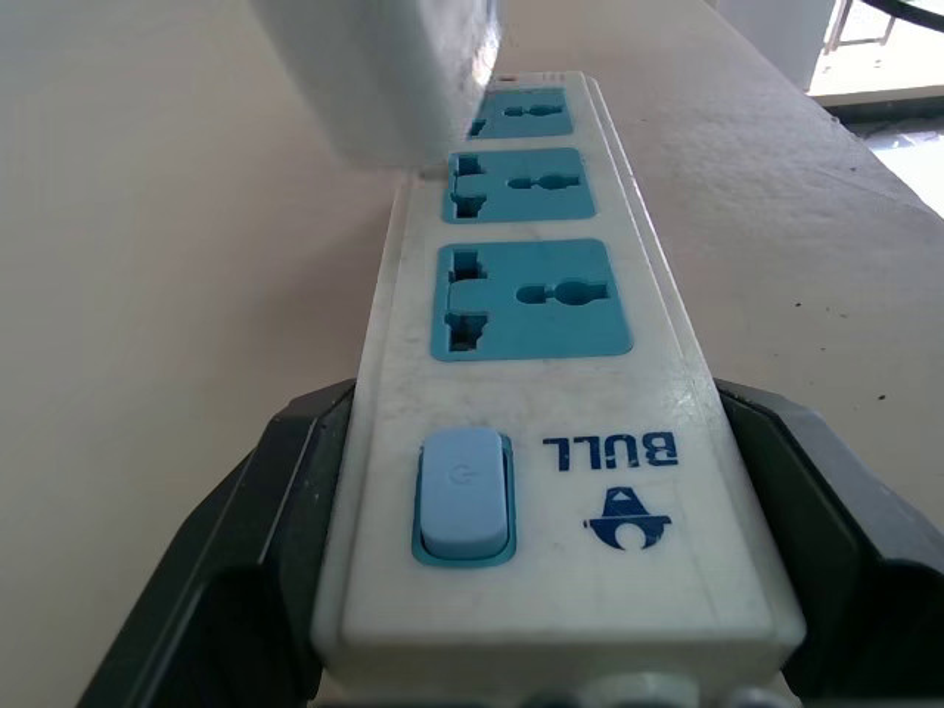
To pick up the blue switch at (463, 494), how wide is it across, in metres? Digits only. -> 0.011
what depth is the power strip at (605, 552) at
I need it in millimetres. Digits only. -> 69
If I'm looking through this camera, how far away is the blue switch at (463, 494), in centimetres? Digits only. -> 7.1
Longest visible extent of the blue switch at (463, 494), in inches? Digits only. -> 0.7
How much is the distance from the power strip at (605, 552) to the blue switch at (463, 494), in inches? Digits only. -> 0.7
